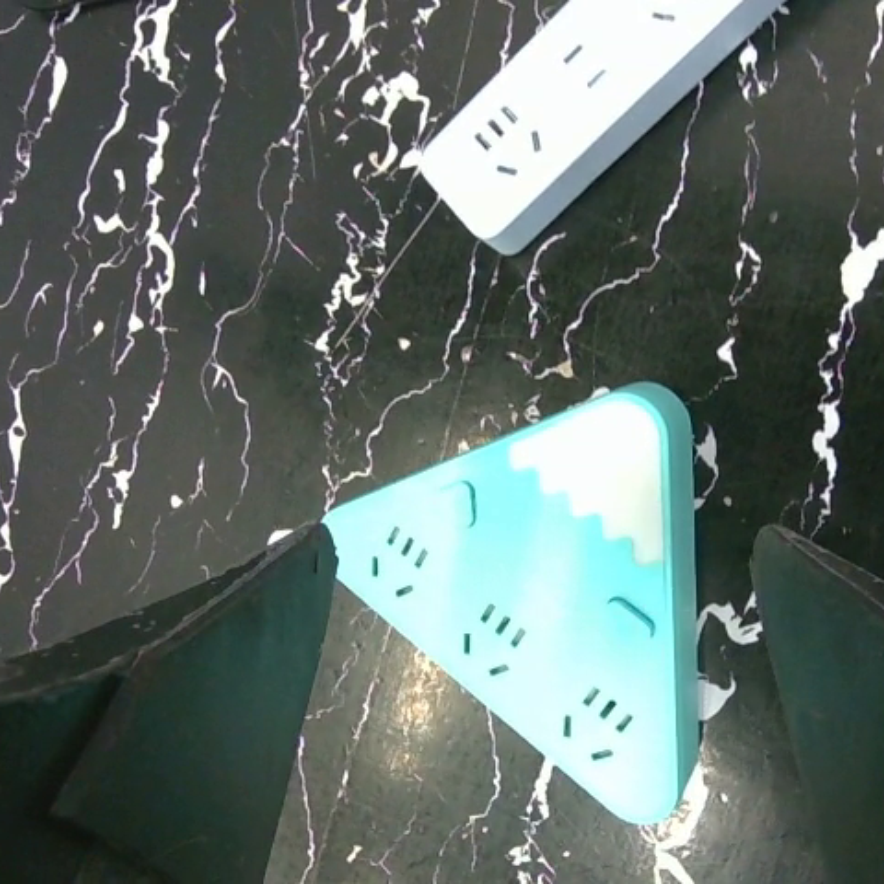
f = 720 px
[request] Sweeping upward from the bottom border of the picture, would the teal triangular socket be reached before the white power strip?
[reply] yes
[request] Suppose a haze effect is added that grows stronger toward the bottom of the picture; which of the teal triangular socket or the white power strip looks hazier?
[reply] the teal triangular socket
